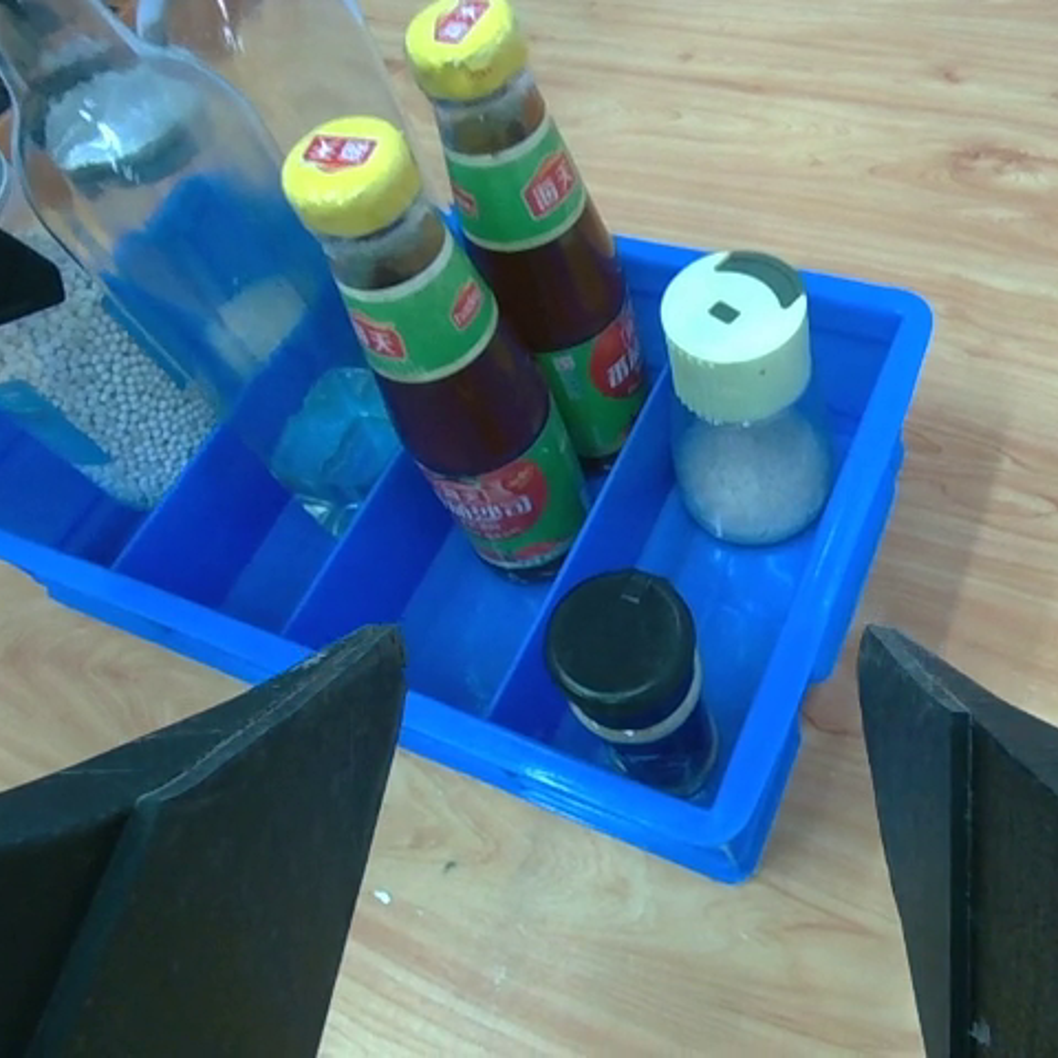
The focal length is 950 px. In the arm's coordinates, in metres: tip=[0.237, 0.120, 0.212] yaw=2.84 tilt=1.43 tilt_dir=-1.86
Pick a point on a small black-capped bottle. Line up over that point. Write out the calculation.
Small black-capped bottle: pixel (618, 633)
Where the gripper would land: (708, 837)
Offset right in the picture ≈ -0.019 m
Offset up in the picture ≈ 0.045 m
Picture right, in the arm's axes = (cos(yaw), sin(yaw)) = (cos(2.84), sin(2.84)) = (-0.955, 0.297)
Picture up, in the arm's axes = (-sin(yaw), cos(yaw)) = (-0.297, -0.955)
Move = offset right × picture right + offset up × picture up = -0.019 × (-0.955, 0.297) + 0.045 × (-0.297, -0.955) = (0.005, -0.049) m
Target = tip + move = (0.237, 0.120) + (0.005, -0.049) = (0.242, 0.071) m
Length of the move = √(0.005² + (-0.049)²) = 0.049 m
Lined up before moving (within 0.02 m)? 0.049 ≥ 0.02, so no
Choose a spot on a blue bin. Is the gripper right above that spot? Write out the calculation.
Blue bin: pixel (217, 574)
Where the gripper would land: (708, 837)
Offset right in the picture ≈ -0.210 m
Offset up in the picture ≈ 0.129 m
Picture right, in the arm's axes = (cos(yaw), sin(yaw)) = (cos(2.84), sin(2.84)) = (-0.955, 0.297)
Picture up, in the arm's axes = (-sin(yaw), cos(yaw)) = (-0.297, -0.955)
Move = offset right × picture right + offset up × picture up = -0.210 × (-0.955, 0.297) + 0.129 × (-0.297, -0.955) = (0.162, -0.186) m
Target = tip + move = (0.237, 0.120) + (0.162, -0.186) = (0.399, -0.066) m
Length of the move = √(0.162² + (-0.186)²) = 0.247 m
Lined up (within 0.02 m)? 0.247 ≥ 0.02, so no
